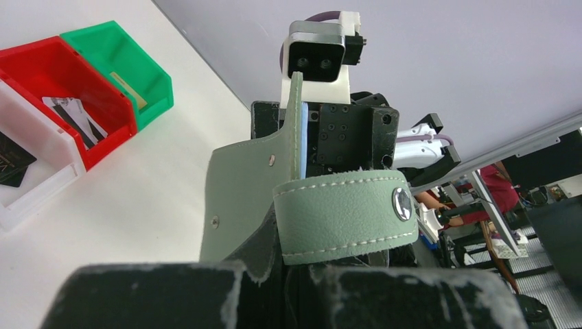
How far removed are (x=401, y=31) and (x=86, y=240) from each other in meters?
0.78

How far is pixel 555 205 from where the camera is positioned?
3878 mm

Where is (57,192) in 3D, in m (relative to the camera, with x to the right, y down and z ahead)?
(-0.350, 0.041, 0.433)

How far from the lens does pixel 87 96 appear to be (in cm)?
50.7

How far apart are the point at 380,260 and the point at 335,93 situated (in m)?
0.14

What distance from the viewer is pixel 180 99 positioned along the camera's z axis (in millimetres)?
698

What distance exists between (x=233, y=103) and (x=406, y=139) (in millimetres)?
541

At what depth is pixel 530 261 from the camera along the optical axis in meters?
3.68

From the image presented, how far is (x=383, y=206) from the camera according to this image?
84mm

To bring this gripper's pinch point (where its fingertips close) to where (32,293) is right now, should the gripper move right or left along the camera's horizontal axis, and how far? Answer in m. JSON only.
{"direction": "left", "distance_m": 0.326}

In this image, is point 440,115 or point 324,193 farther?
point 440,115

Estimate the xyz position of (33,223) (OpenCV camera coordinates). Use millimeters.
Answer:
(-354, 78, 398)

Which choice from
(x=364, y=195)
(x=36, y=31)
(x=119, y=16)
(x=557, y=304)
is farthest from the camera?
(x=557, y=304)

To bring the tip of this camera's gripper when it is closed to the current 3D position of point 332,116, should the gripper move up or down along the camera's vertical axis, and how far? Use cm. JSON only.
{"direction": "up", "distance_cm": 5.9}

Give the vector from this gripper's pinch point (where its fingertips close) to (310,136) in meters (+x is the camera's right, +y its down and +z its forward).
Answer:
(0.014, -0.043, 0.101)

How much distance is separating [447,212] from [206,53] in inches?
53.30

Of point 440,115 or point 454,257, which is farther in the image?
point 454,257

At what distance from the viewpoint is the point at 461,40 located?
2.312 ft

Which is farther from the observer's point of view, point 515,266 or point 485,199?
point 515,266

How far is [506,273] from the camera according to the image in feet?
9.79

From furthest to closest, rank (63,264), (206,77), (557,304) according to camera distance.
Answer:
(557,304), (206,77), (63,264)

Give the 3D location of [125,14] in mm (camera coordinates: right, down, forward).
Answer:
(-398, -354, 689)

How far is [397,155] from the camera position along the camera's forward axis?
0.43m

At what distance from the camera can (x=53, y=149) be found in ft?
1.37

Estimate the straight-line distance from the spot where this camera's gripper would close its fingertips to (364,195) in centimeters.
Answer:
7.0

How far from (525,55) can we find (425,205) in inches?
41.76

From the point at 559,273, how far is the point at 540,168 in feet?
11.75
